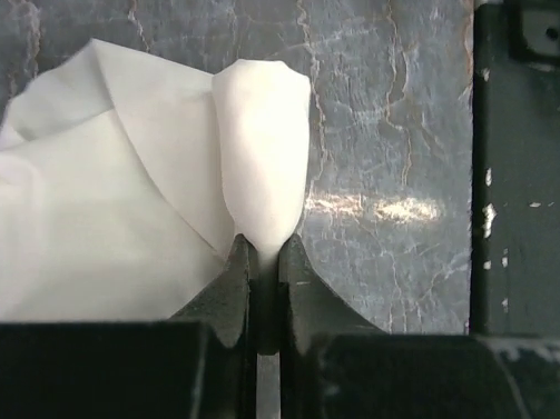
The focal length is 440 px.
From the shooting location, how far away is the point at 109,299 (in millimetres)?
146

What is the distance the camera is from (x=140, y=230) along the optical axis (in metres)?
0.150

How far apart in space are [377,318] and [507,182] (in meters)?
0.079

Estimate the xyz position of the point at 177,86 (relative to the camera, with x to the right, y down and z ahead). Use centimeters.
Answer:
(-3.7, -4.5, 15.6)

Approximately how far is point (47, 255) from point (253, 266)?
0.075 metres

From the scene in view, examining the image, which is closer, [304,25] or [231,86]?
[231,86]

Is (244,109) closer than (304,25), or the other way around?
(244,109)

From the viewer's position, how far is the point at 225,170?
0.454ft

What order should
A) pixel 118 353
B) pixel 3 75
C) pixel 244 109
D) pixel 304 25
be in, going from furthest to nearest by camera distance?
pixel 304 25 > pixel 3 75 > pixel 244 109 > pixel 118 353

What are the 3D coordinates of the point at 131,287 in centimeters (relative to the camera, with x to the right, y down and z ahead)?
(-5.0, 2.6, 14.7)

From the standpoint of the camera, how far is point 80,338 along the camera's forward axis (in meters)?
0.034

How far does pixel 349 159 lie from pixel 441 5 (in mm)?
85

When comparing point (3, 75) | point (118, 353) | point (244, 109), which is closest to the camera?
point (118, 353)

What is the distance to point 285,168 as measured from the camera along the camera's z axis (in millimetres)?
134

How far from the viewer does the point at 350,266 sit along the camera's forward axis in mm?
167

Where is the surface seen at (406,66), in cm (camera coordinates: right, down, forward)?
(5.4, -6.1, 18.2)

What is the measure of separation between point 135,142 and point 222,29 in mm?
58

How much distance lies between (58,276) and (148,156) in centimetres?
5.0

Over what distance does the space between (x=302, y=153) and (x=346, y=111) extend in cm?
4.5

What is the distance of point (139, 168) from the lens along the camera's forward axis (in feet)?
0.501

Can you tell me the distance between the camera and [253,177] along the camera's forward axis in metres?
0.131

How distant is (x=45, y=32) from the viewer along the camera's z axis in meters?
0.158

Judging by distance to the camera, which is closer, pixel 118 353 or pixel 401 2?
pixel 118 353
